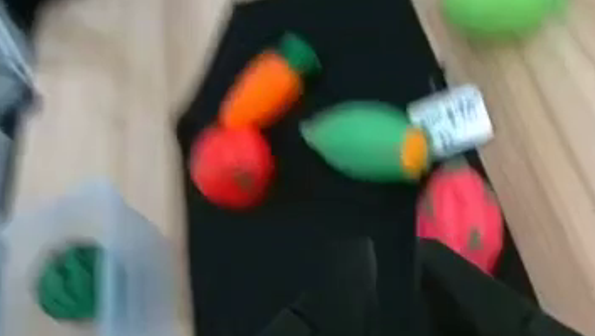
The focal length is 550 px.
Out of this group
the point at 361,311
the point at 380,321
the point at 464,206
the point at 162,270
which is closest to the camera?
the point at 361,311

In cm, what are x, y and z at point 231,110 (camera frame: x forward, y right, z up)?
(42.8, -4.9, 4.4)

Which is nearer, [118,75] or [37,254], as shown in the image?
[37,254]

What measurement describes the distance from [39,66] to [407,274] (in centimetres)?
53.3

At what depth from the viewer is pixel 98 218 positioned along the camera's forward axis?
403 mm

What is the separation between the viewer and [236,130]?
1.337 feet

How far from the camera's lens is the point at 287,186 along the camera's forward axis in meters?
0.408

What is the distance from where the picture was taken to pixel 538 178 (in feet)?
1.070

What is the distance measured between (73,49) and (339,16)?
346 mm

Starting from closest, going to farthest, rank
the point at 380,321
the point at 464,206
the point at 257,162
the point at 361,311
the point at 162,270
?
the point at 361,311
the point at 464,206
the point at 380,321
the point at 257,162
the point at 162,270

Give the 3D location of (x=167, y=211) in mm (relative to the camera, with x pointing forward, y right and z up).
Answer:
(461, -105, -36)

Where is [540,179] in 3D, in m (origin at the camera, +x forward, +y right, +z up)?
(0.325, 0.149, -0.007)

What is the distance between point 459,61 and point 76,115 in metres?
0.396

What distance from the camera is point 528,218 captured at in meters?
0.318

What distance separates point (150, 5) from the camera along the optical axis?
2.036 feet

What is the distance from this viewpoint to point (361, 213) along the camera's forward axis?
14.50 inches

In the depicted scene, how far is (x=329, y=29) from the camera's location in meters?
0.467

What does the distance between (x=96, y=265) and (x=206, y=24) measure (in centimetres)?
26.3

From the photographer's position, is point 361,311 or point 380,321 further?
point 380,321

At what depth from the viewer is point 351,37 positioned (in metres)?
0.449

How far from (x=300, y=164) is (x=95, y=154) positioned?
0.773 feet

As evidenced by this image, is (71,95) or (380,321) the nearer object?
(380,321)

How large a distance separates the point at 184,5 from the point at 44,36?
221 millimetres
